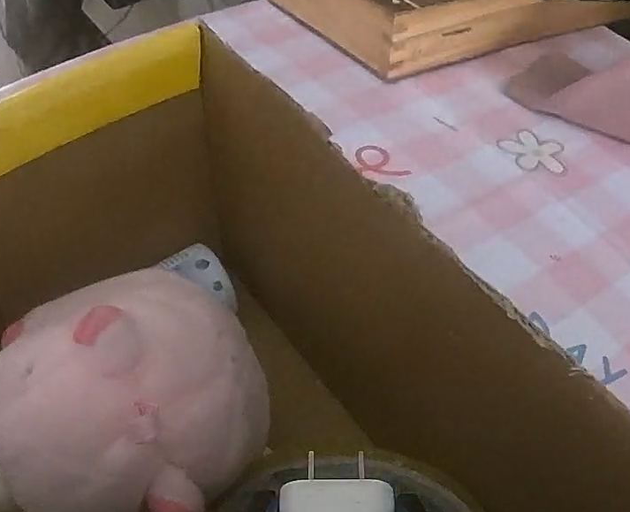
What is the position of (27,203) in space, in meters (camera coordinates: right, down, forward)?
(-0.092, -0.019, 0.198)

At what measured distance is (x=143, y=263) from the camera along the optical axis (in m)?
0.246

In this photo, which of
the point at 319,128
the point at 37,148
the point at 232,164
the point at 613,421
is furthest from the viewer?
the point at 232,164

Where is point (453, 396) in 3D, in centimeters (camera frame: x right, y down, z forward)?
(3.4, 3.4, 15.8)

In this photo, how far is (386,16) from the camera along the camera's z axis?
360mm

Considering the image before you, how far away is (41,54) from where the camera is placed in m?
0.665

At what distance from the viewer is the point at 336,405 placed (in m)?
0.234

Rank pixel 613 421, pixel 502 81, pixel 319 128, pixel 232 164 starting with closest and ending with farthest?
pixel 613 421 → pixel 319 128 → pixel 232 164 → pixel 502 81

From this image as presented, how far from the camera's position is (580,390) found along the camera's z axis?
11.7 cm

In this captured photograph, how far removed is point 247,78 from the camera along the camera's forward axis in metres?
0.186

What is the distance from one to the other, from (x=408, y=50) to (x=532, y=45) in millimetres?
107

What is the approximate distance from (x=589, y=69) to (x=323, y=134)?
31.1 cm

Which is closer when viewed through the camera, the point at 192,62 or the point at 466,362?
the point at 466,362

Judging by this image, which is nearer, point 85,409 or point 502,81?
point 85,409

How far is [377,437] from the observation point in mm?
213

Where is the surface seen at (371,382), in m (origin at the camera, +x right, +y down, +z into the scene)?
(0.017, 0.038, 0.198)

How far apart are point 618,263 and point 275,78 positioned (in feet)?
0.730

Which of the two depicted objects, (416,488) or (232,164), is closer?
(416,488)

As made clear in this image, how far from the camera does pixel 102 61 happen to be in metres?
0.189

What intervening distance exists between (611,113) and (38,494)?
0.337m

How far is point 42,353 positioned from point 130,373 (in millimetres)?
22

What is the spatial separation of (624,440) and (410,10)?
30.2cm

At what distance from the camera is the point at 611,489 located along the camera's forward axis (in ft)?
0.381
